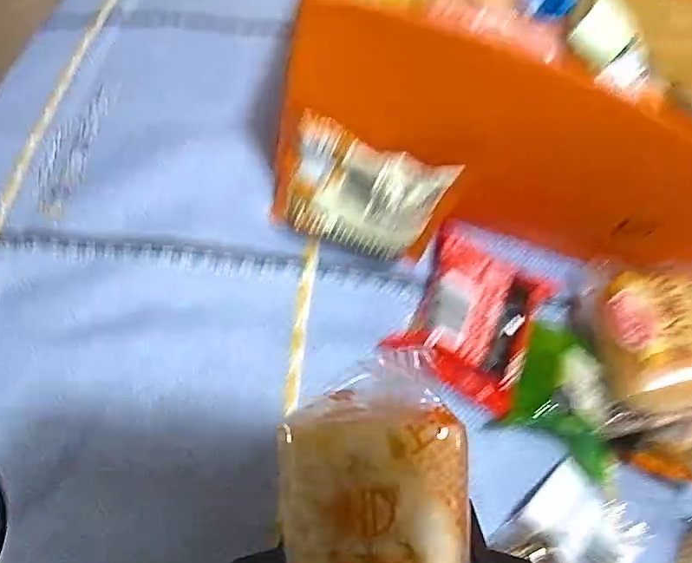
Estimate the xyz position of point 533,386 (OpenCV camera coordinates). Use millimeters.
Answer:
(87, 47, 233)

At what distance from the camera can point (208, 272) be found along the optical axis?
0.246 m

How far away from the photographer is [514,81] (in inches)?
8.22

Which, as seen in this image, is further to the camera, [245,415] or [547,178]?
[547,178]

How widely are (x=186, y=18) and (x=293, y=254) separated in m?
0.190

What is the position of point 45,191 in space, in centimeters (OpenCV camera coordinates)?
(-15.7, -5.4, 24.9)

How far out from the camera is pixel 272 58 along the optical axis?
0.307 m

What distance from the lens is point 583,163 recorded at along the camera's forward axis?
24.3 cm

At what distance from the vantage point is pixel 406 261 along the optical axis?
0.265m

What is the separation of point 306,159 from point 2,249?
16.0cm

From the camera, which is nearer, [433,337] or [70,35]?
[433,337]

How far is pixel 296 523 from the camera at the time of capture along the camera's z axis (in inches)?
3.12

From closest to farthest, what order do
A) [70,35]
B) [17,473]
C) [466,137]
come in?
[17,473] → [466,137] → [70,35]

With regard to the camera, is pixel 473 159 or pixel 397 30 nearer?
pixel 397 30

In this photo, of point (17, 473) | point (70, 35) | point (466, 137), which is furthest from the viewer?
point (70, 35)

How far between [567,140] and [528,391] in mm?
121

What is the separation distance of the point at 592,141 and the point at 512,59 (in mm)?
61

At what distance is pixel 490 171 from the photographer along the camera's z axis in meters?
0.265

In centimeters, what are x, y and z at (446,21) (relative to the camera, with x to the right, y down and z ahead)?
(3.6, -10.3, 19.0)

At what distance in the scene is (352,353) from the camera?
242 mm

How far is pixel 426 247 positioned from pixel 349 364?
0.072m

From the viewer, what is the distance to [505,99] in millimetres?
220

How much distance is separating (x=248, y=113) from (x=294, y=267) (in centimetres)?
9.9
